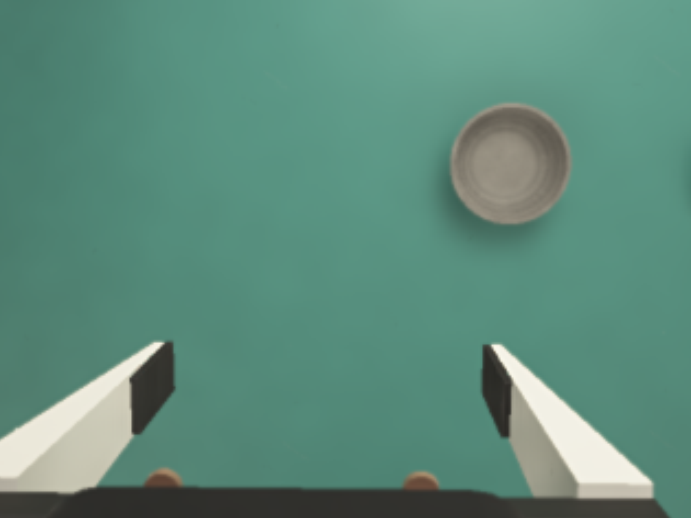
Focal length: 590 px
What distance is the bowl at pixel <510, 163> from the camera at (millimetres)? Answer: 445
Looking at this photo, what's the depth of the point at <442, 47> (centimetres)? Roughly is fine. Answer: 44
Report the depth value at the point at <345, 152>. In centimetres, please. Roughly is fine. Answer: 45
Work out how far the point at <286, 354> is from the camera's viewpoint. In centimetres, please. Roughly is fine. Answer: 49
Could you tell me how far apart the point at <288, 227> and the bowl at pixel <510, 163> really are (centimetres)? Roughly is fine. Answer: 18
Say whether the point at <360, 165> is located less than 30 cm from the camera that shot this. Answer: no
